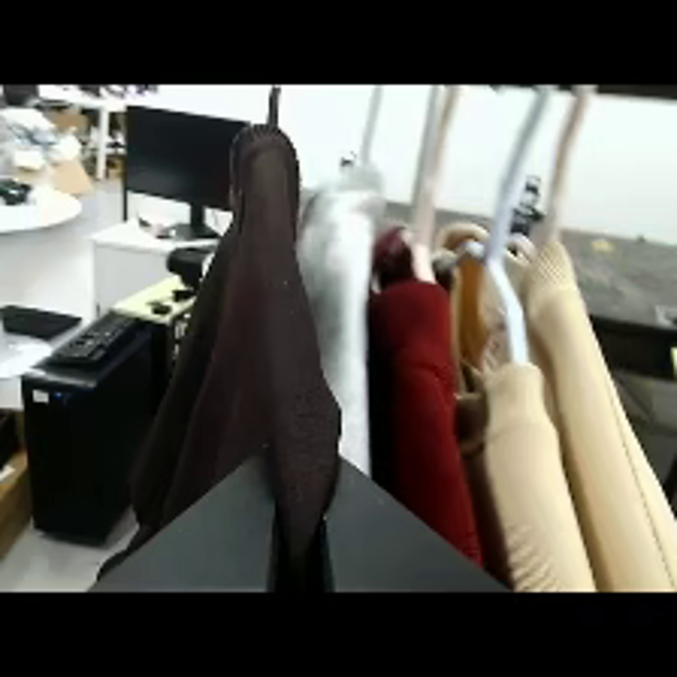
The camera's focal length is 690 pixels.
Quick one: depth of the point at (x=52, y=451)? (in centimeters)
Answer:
132
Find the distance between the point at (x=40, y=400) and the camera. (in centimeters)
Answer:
128
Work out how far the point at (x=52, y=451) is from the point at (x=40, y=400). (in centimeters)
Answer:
11
